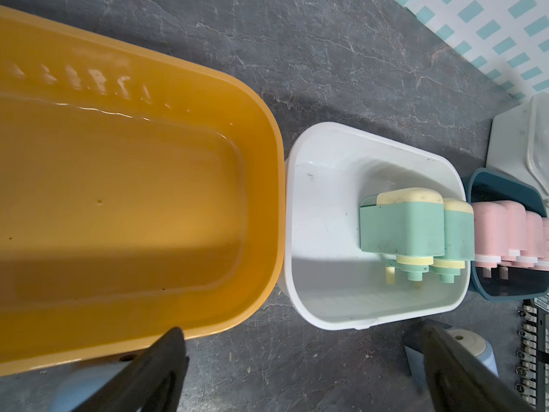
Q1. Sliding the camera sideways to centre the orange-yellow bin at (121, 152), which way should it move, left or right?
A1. left

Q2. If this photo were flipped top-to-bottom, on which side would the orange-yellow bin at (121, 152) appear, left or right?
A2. left

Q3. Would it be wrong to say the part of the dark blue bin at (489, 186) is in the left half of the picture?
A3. yes

